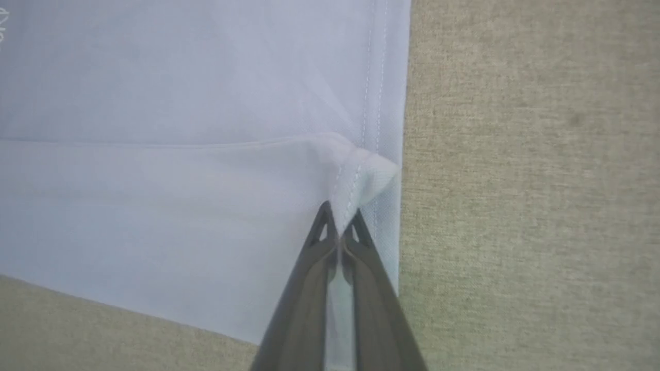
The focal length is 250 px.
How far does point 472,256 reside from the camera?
11.1cm

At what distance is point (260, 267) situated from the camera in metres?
0.13

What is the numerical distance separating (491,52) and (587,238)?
0.293 feet

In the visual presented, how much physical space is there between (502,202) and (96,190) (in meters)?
0.22

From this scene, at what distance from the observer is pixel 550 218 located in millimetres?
105

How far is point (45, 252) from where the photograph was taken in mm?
154

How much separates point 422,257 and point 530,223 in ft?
0.16

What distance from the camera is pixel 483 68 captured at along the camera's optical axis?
0.366ft

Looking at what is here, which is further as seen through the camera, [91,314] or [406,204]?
[91,314]

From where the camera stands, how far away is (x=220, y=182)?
13.1 centimetres

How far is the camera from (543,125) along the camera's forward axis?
10.6 cm

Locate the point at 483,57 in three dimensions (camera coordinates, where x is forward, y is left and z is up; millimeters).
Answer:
(112, -69, 57)

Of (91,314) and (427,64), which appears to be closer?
(427,64)

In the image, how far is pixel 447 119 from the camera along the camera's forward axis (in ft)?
0.37

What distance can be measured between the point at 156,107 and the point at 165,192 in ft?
0.16

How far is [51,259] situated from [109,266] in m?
0.05

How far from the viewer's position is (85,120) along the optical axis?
14.9 cm

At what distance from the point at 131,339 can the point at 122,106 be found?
140mm

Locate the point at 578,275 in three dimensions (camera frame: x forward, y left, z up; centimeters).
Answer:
(10.3, -10.5, -3.8)

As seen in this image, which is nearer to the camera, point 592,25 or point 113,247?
point 592,25

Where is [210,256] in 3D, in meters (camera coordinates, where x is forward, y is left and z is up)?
(0.134, 0.063, -0.038)
